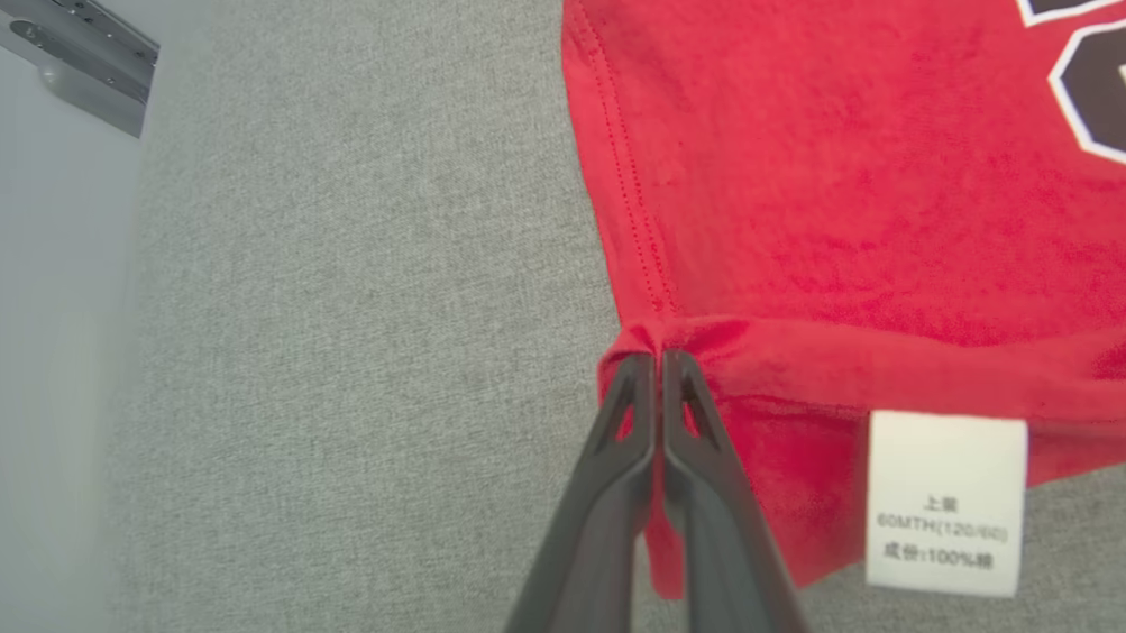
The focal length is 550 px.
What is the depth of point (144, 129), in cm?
28.6
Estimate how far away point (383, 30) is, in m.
0.224
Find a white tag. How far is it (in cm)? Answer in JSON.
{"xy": [943, 459], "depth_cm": 10.3}
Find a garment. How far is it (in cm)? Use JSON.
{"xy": [973, 173], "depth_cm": 15.1}
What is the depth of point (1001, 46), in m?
0.155
